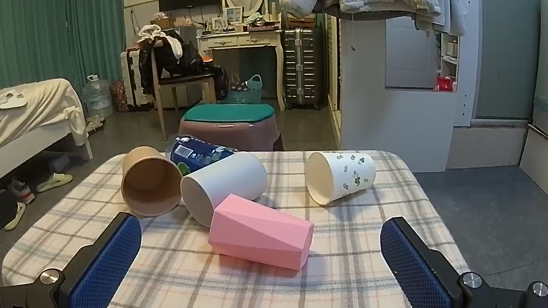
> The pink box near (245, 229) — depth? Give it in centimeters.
I'd estimate 27.0 cm.
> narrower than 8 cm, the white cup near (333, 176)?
Yes
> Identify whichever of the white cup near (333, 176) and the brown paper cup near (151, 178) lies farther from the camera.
That's the brown paper cup.
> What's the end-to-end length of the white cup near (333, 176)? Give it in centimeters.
My estimate is 9.9 cm.
